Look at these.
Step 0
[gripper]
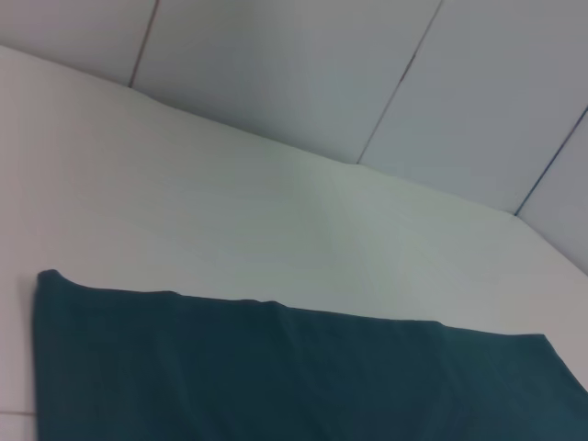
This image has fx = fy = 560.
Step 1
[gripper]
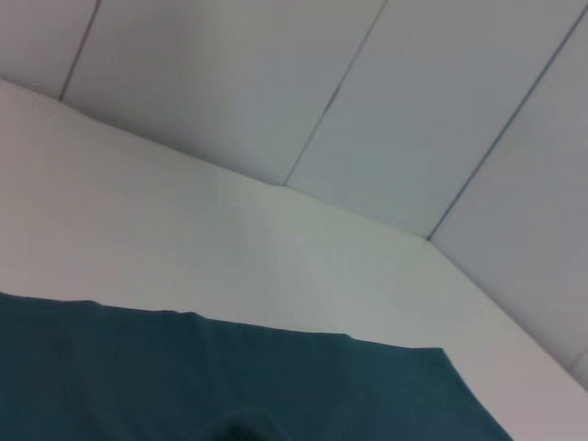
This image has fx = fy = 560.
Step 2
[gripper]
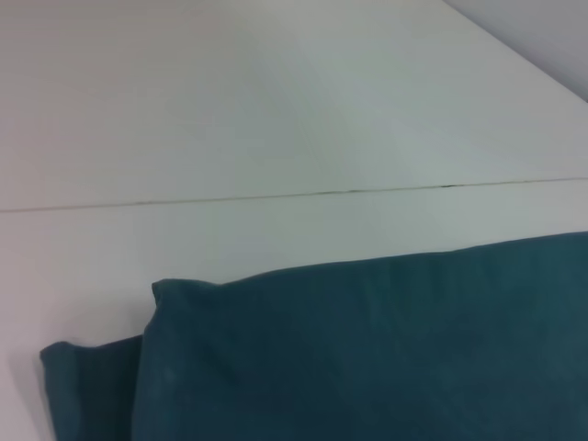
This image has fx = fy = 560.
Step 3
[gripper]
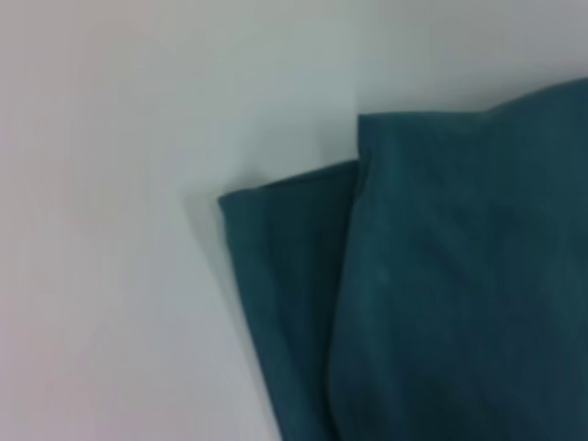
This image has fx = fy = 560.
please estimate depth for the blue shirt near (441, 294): 21.7 cm
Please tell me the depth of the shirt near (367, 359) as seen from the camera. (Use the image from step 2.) 31.2 cm
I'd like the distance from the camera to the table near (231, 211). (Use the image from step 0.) 59.6 cm
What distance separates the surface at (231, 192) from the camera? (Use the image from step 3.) 21.7 cm
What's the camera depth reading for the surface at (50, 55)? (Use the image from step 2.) 47.1 cm
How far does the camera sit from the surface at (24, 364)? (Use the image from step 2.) 25.5 cm
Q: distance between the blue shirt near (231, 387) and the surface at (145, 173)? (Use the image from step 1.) 38.7 cm
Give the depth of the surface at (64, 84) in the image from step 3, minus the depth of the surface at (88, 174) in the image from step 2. -15.0 cm
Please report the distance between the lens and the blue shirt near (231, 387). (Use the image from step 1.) 43.7 cm
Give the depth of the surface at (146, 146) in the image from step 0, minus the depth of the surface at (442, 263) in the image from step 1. -45.0 cm
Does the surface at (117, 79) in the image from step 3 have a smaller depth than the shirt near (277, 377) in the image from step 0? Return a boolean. true
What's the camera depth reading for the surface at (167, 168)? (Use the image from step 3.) 21.6 cm
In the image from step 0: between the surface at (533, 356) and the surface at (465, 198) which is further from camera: the surface at (465, 198)
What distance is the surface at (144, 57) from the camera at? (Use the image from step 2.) 52.3 cm
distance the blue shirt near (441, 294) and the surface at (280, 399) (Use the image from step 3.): 7.3 cm
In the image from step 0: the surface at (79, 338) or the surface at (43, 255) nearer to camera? the surface at (79, 338)
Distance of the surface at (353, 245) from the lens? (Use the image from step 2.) 39.8 cm
